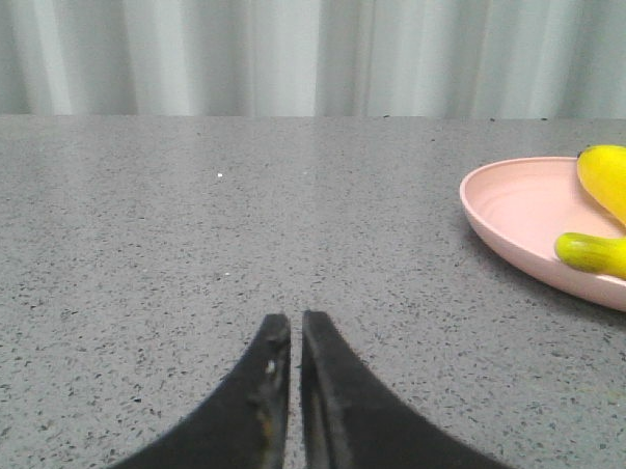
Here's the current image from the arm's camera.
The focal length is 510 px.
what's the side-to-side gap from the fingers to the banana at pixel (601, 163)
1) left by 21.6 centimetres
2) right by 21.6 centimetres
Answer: 2
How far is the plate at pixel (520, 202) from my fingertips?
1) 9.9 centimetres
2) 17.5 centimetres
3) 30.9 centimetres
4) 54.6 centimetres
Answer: 3
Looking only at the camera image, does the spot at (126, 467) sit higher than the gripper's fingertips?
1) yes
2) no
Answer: 2
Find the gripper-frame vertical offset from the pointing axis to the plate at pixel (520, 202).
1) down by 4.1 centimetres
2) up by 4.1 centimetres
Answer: 1
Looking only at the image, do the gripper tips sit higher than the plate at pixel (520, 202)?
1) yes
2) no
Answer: 2
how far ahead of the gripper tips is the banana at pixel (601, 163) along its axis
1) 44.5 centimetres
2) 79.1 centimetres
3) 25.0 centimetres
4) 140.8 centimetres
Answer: 3
